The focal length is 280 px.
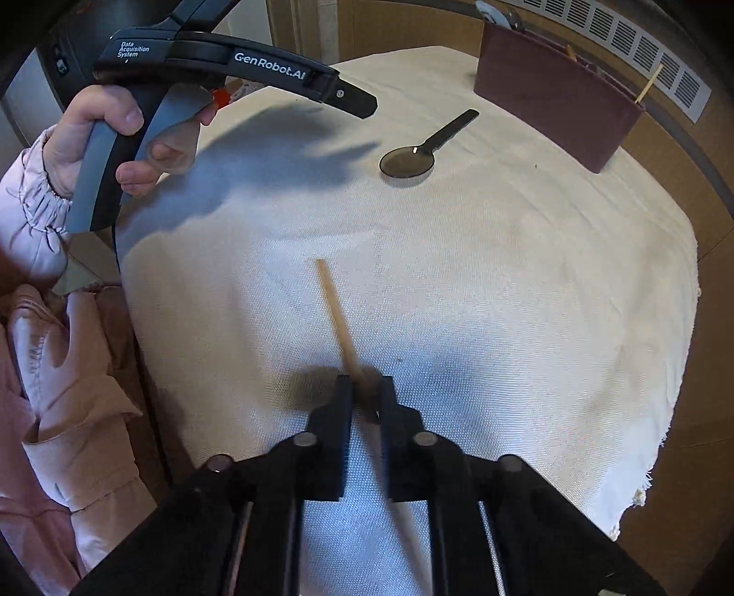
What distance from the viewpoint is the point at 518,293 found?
146 mm

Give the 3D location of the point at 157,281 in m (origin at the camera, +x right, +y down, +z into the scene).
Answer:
(-0.141, -0.020, 0.152)

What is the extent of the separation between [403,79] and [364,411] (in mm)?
356

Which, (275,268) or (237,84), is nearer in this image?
(275,268)

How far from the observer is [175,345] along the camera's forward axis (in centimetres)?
13.6

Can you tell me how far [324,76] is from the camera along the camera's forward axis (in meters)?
0.11

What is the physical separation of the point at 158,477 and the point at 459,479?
0.16m

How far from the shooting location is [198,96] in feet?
0.34

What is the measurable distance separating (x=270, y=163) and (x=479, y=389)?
0.21 meters

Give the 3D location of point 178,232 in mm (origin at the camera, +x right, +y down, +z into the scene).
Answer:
(-137, -58, 167)

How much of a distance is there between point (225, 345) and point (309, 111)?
0.759 ft

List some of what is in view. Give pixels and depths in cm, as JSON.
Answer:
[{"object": "wooden chopstick", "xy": [337, 317], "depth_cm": 14.2}]

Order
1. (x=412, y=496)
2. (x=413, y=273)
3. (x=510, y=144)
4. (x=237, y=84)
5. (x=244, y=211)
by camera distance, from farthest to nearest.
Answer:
(x=237, y=84) > (x=510, y=144) > (x=244, y=211) > (x=413, y=273) > (x=412, y=496)

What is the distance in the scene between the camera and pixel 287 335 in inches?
5.44

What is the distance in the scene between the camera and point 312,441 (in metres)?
0.07

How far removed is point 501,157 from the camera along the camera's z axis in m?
0.19

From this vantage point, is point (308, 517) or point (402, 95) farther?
point (402, 95)

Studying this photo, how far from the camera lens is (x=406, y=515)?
0.10m
